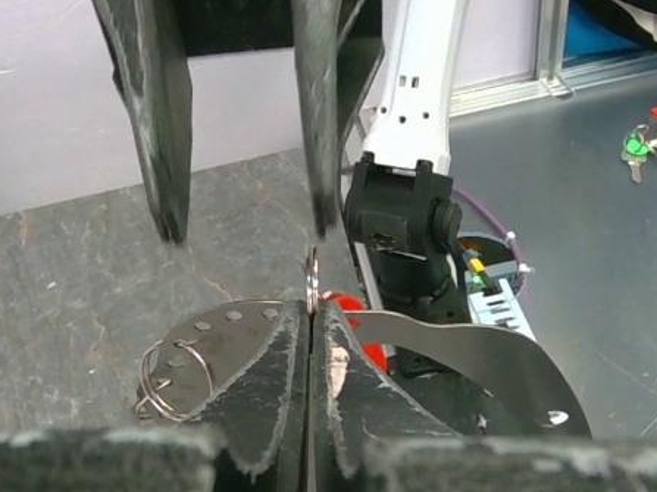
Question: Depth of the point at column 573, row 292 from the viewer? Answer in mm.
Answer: 574 millimetres

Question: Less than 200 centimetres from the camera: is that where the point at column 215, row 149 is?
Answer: yes

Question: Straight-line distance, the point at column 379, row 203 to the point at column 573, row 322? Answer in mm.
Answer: 206 millimetres

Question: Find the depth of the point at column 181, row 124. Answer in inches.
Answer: 5.8 inches

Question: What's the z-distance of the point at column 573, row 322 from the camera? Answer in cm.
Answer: 55.2 centimetres

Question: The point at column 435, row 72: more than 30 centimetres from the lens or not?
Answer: yes

